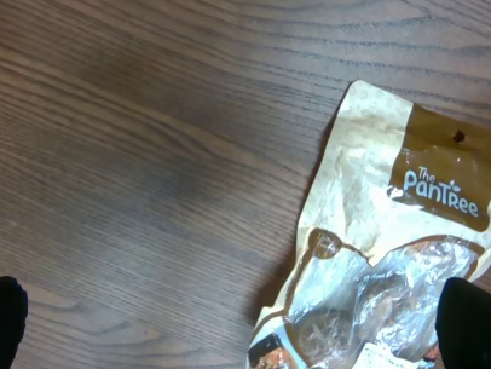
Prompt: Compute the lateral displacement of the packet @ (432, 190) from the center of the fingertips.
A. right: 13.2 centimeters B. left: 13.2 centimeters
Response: A

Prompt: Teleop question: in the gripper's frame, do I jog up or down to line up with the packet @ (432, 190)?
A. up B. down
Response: B

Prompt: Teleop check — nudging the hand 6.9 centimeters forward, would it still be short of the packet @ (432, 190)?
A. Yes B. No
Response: A

